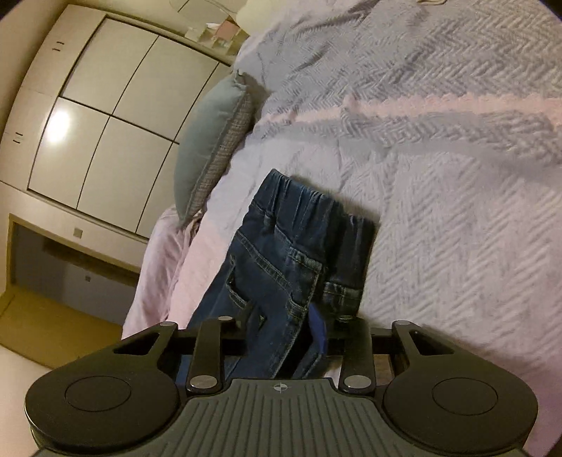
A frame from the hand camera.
How far from the camera would you say the wardrobe at x=105, y=116 is, in cm? Write unknown for anything that's not in the picture.
Answer: Roughly 144.3 cm.
